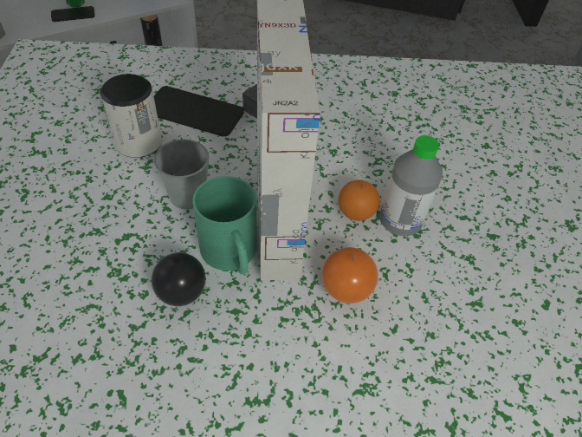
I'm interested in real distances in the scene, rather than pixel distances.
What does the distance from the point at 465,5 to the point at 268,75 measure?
2284mm

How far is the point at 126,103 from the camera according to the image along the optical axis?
72.9 centimetres

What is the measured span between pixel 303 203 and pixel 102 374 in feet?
1.002

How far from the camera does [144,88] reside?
749 mm

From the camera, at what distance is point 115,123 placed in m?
0.758

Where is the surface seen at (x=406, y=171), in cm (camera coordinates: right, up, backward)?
(14.9, 6.1, -66.3)

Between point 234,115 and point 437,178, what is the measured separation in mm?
376

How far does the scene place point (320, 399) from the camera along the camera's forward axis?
0.589 meters

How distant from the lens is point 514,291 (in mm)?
693

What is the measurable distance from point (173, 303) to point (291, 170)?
23.0 centimetres

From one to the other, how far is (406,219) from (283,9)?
321 mm

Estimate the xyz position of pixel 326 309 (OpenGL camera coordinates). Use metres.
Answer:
(0.046, -0.117, -0.661)

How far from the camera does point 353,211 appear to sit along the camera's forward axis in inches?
28.44

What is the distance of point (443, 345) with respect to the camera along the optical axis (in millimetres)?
639

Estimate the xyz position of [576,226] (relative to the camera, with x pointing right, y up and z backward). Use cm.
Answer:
(42.6, -1.2, -77.0)

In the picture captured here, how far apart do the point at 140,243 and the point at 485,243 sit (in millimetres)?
489

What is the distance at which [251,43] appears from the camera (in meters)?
2.151

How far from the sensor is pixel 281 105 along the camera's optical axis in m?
0.471
